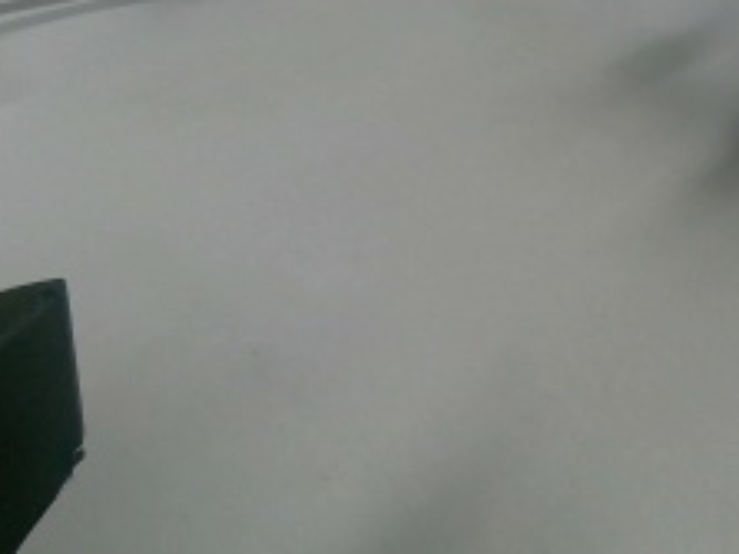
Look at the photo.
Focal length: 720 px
Which lies at a shorter distance from the camera: the surface at (x=511, y=340) or the surface at (x=647, y=170)? Reply in plain English.
Going with the surface at (x=511, y=340).

Guess how far the surface at (x=24, y=18) is from the lens. (Unit: cm) Reply in plain English.
Roughly 27.2 cm from the viewpoint.

Report the depth value at the surface at (x=472, y=150). (Unit: cm) Reply in plain English.
Its depth is about 28.6 cm.

Find the distance between the surface at (x=41, y=71) and the surface at (x=472, y=150). (Unit: cm) Reply in plain English.
Roughly 16.3 cm.

How far away does the surface at (x=41, y=71) sit from the point where this was shot, in cm? Reply in plain English.
It's roughly 25.4 cm from the lens.

